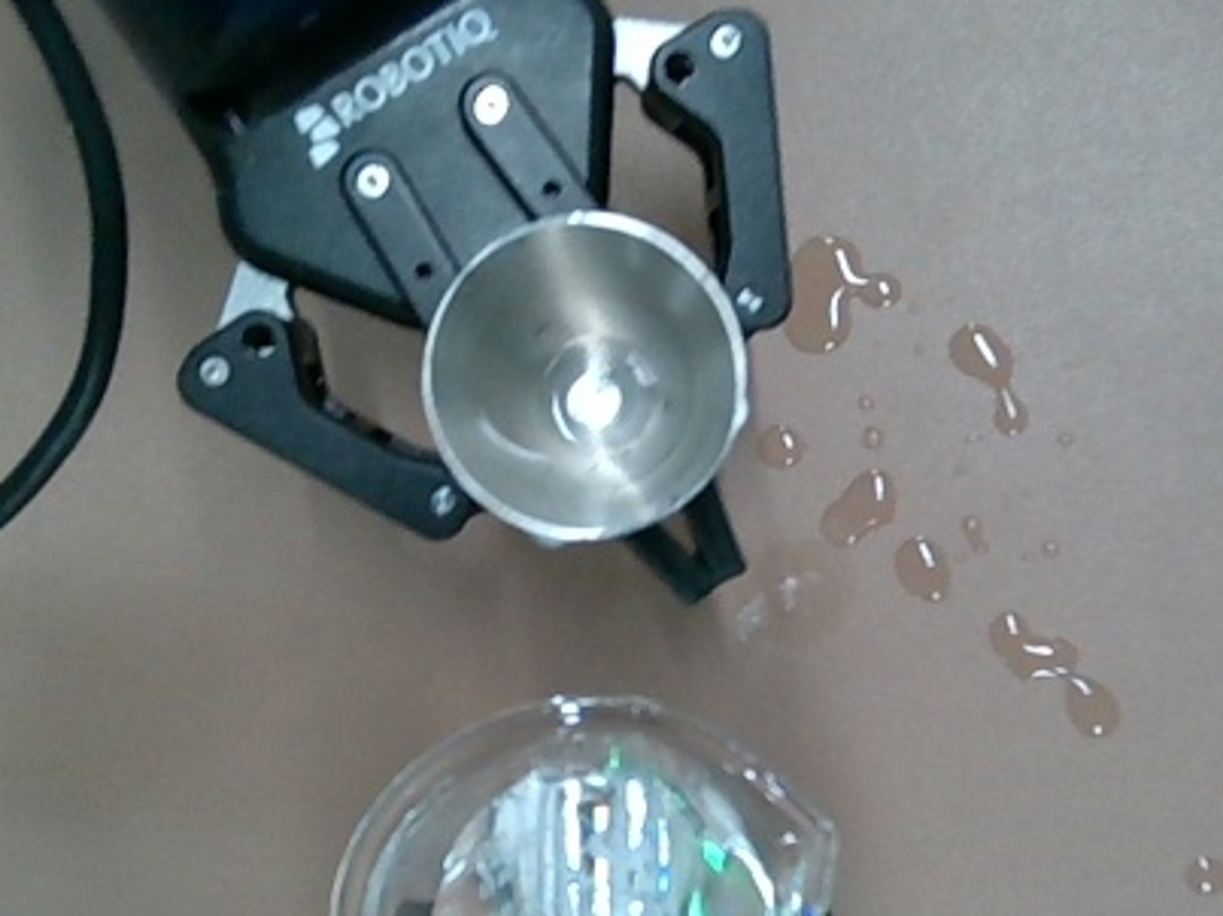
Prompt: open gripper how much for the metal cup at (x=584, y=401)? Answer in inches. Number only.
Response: 1.7

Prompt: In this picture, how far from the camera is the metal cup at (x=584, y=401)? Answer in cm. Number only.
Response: 17.0

